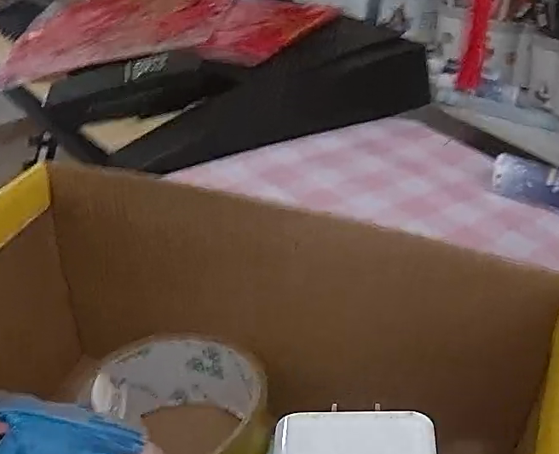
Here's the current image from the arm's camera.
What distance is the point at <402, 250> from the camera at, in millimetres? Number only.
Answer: 227
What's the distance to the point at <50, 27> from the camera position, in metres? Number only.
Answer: 0.852
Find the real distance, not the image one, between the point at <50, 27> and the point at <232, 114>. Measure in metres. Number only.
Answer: 0.445
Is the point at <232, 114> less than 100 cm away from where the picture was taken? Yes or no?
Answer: yes
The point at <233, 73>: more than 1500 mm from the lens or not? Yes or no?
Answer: no
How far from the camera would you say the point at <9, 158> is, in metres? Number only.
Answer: 2.334
